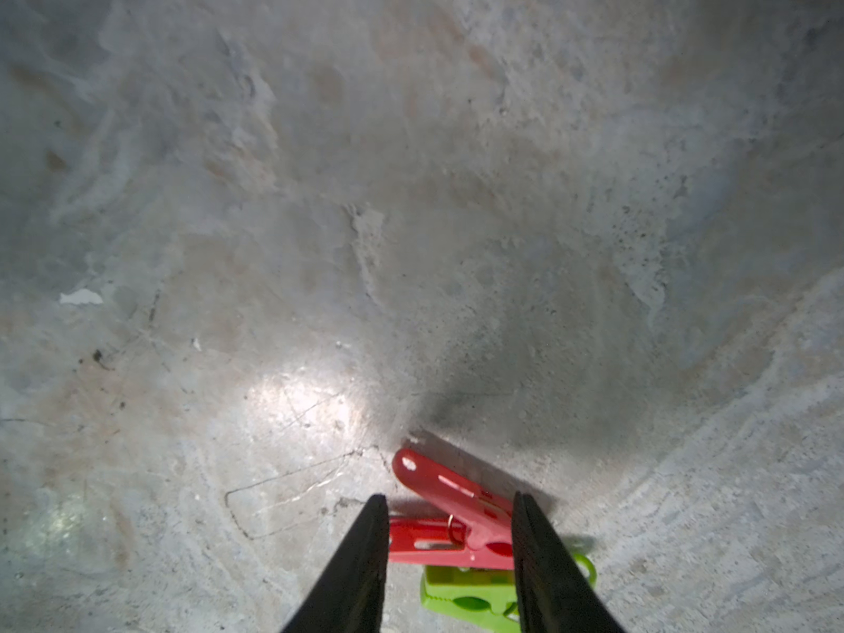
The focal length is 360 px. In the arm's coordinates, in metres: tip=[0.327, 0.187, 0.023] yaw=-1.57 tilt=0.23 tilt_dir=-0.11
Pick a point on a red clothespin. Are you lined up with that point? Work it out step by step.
Red clothespin: pixel (447, 543)
Where the gripper would land: (439, 486)
Offset right in the picture ~ 0.002 m
Offset up in the picture ~ -0.020 m
Picture right, in the arm's axes = (cos(yaw), sin(yaw)) = (cos(-1.57), sin(-1.57)) = (0.001, -1.000)
Picture up, in the arm's axes = (-sin(yaw), cos(yaw)) = (1.000, 0.001)
Move = offset right * picture right + offset up * picture up = 0.002 * (0.001, -1.000) + (-0.020) * (1.000, 0.001) = (-0.020, -0.002) m
New position = tip + move = (0.327, 0.187) + (-0.020, -0.002) = (0.307, 0.185) m
Length of the move = sqrt((-0.020)**2 + (-0.002)**2) = 0.02010 m
Lined up (within 0.02 m)? 0.02010 >= 0.02, so no
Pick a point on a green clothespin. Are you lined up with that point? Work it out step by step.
Green clothespin: pixel (464, 597)
Where the gripper would land: (439, 486)
Offset right in the picture ~ 0.008 m
Offset up in the picture ~ -0.040 m
Picture right, in the arm's axes = (cos(yaw), sin(yaw)) = (cos(-1.57), sin(-1.57)) = (0.001, -1.000)
Picture up, in the arm's axes = (-sin(yaw), cos(yaw)) = (1.000, 0.001)
Move = offset right * picture right + offset up * picture up = 0.008 * (0.001, -1.000) + (-0.040) * (1.000, 0.001) = (-0.040, -0.008) m
New position = tip + move = (0.327, 0.187) + (-0.040, -0.008) = (0.287, 0.179) m
Length of the move = sqrt((-0.040)**2 + (-0.008)**2) = 0.041 m
Lined up (within 0.02 m)? 0.041 >= 0.02, so no
